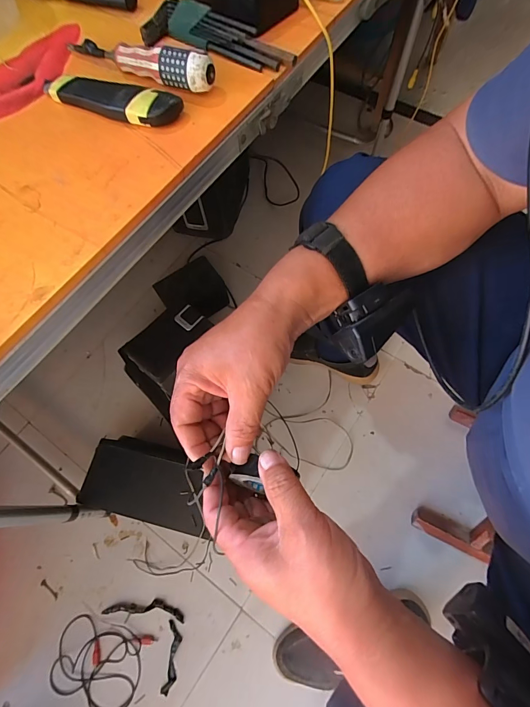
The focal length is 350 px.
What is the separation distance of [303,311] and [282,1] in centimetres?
35.9

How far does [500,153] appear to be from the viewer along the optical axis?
0.800 feet

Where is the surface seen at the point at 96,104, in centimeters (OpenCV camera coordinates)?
(-16.5, -24.3, 33.9)

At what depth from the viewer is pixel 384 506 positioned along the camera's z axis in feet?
2.313

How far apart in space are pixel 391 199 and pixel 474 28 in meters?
1.327

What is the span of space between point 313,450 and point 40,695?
63.9cm

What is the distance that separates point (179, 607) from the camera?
636 mm

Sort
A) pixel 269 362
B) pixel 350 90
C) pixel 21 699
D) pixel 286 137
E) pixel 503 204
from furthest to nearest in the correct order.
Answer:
pixel 350 90 > pixel 286 137 > pixel 21 699 > pixel 503 204 > pixel 269 362

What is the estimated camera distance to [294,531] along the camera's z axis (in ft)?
0.708

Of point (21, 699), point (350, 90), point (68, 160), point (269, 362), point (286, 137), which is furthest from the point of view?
point (350, 90)

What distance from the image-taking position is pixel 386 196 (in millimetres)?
270

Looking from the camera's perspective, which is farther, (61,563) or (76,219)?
(61,563)

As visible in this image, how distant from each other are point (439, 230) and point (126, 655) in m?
0.813

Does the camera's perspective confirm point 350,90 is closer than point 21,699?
No

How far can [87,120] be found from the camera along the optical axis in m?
0.350

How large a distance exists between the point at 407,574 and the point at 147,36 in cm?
90.7

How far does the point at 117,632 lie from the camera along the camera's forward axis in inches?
24.27

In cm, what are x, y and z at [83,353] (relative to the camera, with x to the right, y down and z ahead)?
(-43.9, 0.0, 82.8)

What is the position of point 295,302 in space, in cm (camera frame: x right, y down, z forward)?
(2.2, -3.8, 26.1)

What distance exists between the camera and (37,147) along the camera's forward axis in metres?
0.337

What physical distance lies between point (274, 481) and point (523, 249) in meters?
0.298

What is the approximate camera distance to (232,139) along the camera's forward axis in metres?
0.368

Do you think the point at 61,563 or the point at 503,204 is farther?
the point at 61,563
